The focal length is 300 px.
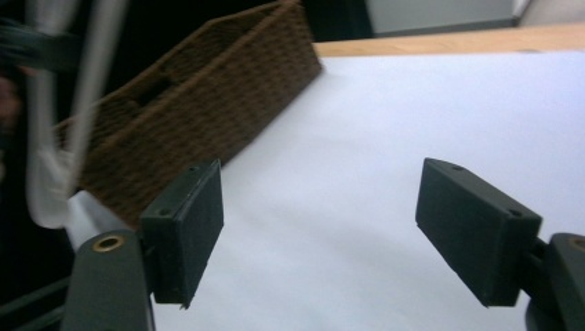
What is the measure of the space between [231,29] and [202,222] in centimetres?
58.6

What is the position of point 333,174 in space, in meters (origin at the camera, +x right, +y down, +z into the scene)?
(0.044, 0.010, 0.323)

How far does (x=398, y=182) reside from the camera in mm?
281

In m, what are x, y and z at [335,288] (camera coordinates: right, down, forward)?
(0.034, 0.096, 0.233)

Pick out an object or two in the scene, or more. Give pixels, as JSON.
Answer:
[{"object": "hanger", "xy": [93, 90]}]

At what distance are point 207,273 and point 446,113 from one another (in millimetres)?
298

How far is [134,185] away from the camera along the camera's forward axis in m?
0.343

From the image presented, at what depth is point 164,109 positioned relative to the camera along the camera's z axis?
0.349 meters

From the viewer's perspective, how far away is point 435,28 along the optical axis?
168.1cm

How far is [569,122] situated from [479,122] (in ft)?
0.216

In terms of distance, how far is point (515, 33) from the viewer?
1.335 ft

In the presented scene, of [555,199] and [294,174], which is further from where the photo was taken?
[294,174]

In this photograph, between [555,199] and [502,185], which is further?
[502,185]

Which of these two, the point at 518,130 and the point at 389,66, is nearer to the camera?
the point at 518,130

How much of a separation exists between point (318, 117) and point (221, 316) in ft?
0.879

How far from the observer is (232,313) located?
0.827 feet

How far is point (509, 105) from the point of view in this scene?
295 mm

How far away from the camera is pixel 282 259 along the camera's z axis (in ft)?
0.890
